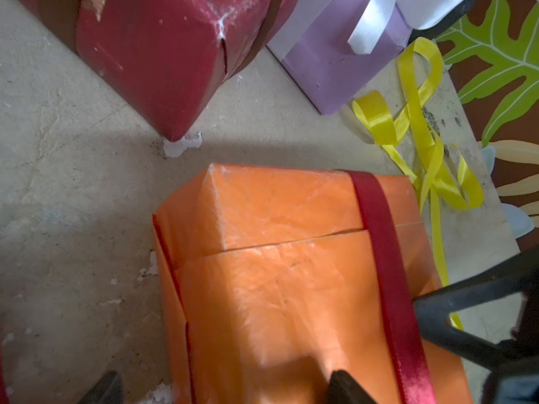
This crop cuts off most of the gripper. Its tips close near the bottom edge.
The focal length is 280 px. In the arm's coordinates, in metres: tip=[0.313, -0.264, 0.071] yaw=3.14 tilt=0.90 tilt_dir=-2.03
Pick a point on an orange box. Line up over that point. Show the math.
Orange box: pixel (270, 294)
Spot straight below the gripper: (229, 388)
Gap right in the picture ≈ 0.006 m
Gap up in the picture ≈ 0.029 m
Picture right, in the arm's axes = (cos(yaw), sin(yaw)) = (cos(3.14), sin(3.14)) = (-1.000, 0.002)
Picture up, in the arm's axes = (-sin(yaw), cos(yaw)) = (-0.002, -1.000)
Move = gap right · picture right + gap up · picture up = 0.006 · (-1.000, 0.002) + 0.029 · (-0.002, -1.000) = (-0.006, -0.029) m
New position = tip + move = (0.313, -0.264) + (-0.006, -0.029) = (0.307, -0.293) m
Length of the move = √((-0.006)² + (-0.029)²) = 0.030 m
Lined up before the move (within 0.02 m)? 0.030 ≥ 0.02, so no
